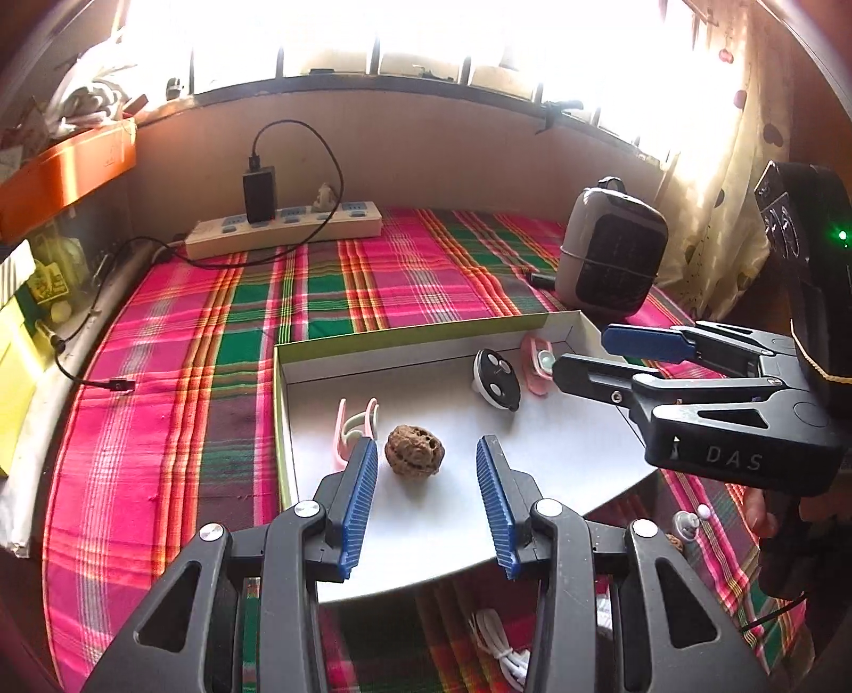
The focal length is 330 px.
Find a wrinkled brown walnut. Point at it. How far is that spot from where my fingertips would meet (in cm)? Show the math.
Where the fingertips would meet: pixel (425, 447), depth: about 13.1 cm
Wrinkled brown walnut: pixel (412, 451), depth: about 16.1 cm
Forward = object depth - fingertip depth = 16.1 - 13.1 = 3.0 cm
Right of the fingertips: about -0.6 cm
Down from the fingertips: about 1.0 cm
Total distance = sqrt(forward^2 + right^2 + down^2) = sqrt(3.0^2 + (-0.6)^2 + 1.0^2) = 3.2 cm
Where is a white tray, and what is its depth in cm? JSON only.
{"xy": [581, 448], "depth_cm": 20.3}
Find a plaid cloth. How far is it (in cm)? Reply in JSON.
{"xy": [170, 458], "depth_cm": 15.4}
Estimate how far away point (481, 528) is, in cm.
15.9
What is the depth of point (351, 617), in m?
0.118
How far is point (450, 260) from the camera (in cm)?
37.3
